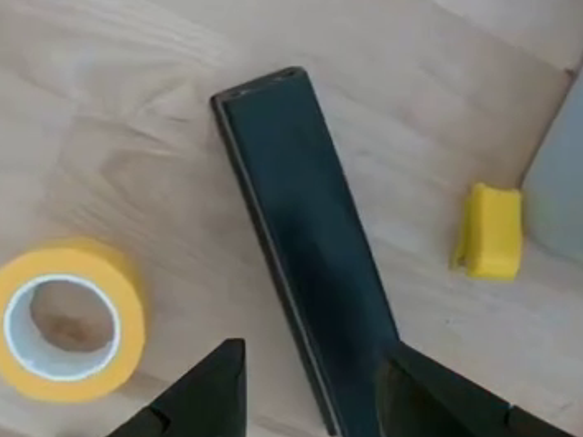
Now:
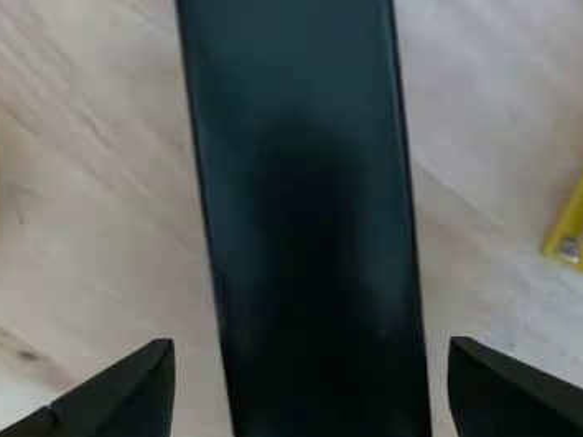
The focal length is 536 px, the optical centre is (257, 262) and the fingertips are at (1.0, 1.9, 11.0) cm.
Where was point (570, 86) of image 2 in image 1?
[443, 181]
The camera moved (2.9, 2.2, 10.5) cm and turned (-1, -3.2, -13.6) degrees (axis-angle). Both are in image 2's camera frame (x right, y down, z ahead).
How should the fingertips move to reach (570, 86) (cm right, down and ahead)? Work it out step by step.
Match in image 1: (443, 181)
Lens distortion: small
Corrected for the turn = (443, 181) rotated by (1, 3.2, 13.6) degrees = (493, 220)
Shift in y = 220 - 86 = 134 px
Pixels from centre = 220 - 262 = -42 px
Depth = (focal length * move down - pixels from centre * move ahead) / shift = (536 * 2.2 - (-42) * 10.5) / 134 = (1179.2 - (-441)) / 134 = 1620.2 / 134 = 12.1 cm
Right of the camera = (x - centre x) * depth / focal length = (570 - 257) * 12.1 / 536 = 7.1 cm
Down from the camera = (y - centre y) * depth / focal length = (86 - 262) * 12.1 / 536 = -4.0 cm
Offset = (right, down, depth) - fingertips = (7.1, -4.0, 12.1) - (1.0, 1.9, 11.0) = (6.1, -5.9, 1.1) cm
Is that point where the fingertips would close? no
